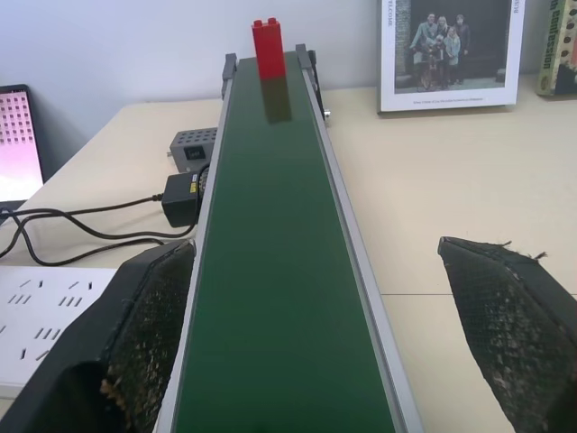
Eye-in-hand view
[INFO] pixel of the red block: (269, 52)
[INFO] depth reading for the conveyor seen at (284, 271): 18.8 cm
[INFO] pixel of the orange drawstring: Orange drawstring not found
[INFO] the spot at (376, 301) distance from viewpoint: 16.9 cm
